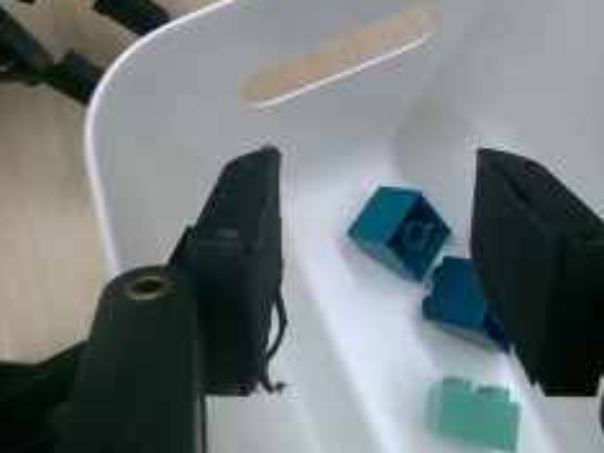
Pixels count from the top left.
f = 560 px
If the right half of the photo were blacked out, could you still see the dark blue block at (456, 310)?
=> no
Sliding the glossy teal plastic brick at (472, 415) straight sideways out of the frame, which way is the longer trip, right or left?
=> left
